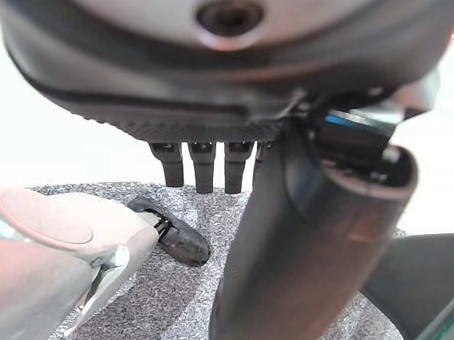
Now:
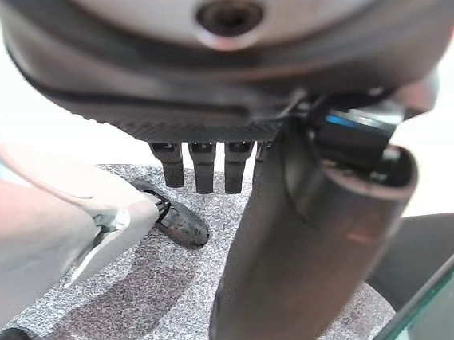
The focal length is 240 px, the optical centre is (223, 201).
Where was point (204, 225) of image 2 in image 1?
[205, 242]
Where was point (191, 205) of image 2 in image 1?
[192, 222]
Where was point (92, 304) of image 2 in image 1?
[94, 323]
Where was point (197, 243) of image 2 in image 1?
[198, 260]
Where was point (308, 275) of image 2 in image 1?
on the gripper
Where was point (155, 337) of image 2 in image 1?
out of view
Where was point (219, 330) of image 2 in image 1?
on the gripper
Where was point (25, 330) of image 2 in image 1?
out of view
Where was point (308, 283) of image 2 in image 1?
on the gripper
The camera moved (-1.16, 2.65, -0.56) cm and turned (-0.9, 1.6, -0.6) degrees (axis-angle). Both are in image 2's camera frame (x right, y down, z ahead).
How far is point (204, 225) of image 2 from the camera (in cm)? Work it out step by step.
In image 1: (205, 242)
Lens distortion: small
Corrected for the turn = (205, 242) rotated by (0.9, -1.6, 0.6) degrees = (198, 238)
Shift in y = 238 − 225 = 13 px
Pixels from centre = 238 − 201 = 37 px
Depth = (focal length × move down − pixels from centre × move ahead) ÷ shift = (240 × 2.65 − 37 × (-0.56)) ÷ 13 = (636 − (-20.72)) ÷ 13 = 656.72 ÷ 13 = 50.5 cm
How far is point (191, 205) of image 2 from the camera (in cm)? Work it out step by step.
In image 1: (192, 222)
Lens distortion: small
Corrected for the turn = (192, 222) rotated by (0.9, -1.6, 0.6) degrees = (185, 218)
Shift in y = 218 − 205 = 13 px
Pixels from centre = 218 − 201 = 17 px
Depth = (focal length × move down − pixels from centre × move ahead) ÷ shift = (240 × 2.65 − 17 × (-0.56)) ÷ 13 = (636 − (-9.52)) ÷ 13 = 645.52 ÷ 13 = 49.7 cm
